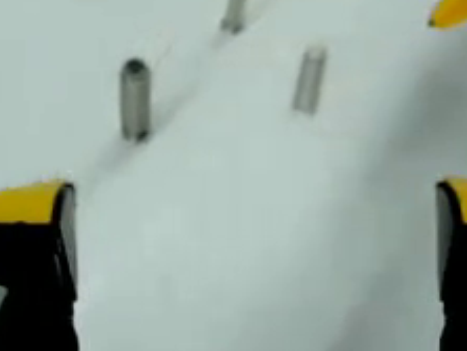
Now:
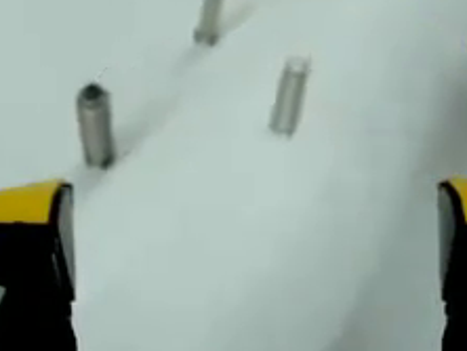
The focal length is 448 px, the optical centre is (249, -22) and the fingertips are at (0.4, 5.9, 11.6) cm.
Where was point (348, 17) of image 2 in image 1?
[363, 9]
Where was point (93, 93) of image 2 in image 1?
[135, 67]
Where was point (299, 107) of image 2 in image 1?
[318, 92]
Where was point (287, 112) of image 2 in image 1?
[307, 96]
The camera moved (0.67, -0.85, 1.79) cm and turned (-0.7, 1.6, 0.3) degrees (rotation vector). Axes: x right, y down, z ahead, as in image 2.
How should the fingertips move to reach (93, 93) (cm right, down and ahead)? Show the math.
In image 1: (135, 67)
Lens distortion: too large to triangulate
Estimated depth ~ 18.1 cm
Right of the camera ~ -6.7 cm
Down from the camera ~ 5.0 cm
Offset = (right, down, depth) - fingertips = (-6.7, 5.0, 18.1) - (0.4, 5.9, 11.6) = (-7.1, -0.9, 6.5) cm
Would the fingertips close on that exact spot? no
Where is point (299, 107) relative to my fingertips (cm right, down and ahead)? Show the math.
In image 1: (318, 92)
Lens distortion: small
Without the rotation = (318, 92) rotated by (0.7, -1.6, -0.3) degrees = (306, 85)
Disparity in y = 85 - 107 = -22 px
Pixels from centre = 85 - (-22) = 107 px
Depth = (focal length * move down - pixels from centre * move ahead) / disparity = (448 * (-0.85) - 107 * 1.79) / (-22) = (-380.8 - 191.53) / (-22) = -572.33 / (-22) = 26.0 cm
Right of the camera ~ 3.0 cm
Down from the camera ~ 7.8 cm
Offset = (right, down, depth) - fingertips = (3.0, 7.8, 26.0) - (0.4, 5.9, 11.6) = (2.6, 1.9, 14.4) cm
Would the fingertips close on that exact spot? no
